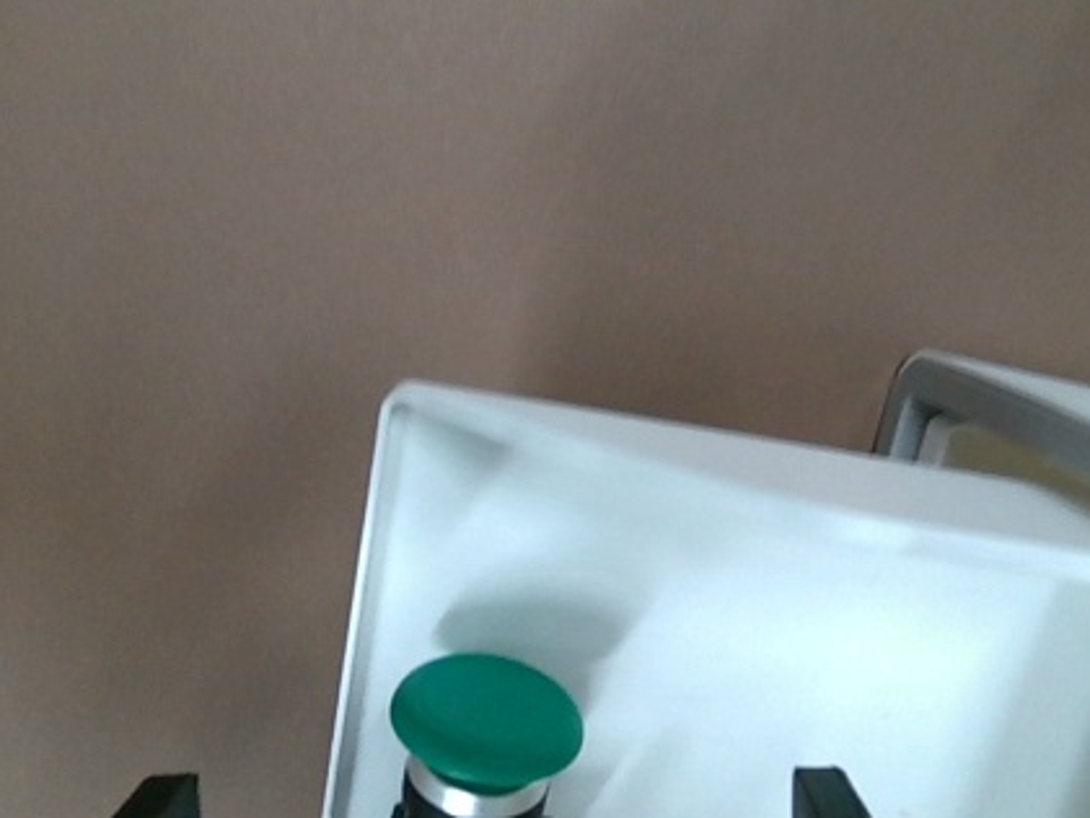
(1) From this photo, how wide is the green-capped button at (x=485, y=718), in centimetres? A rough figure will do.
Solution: About 4 centimetres.
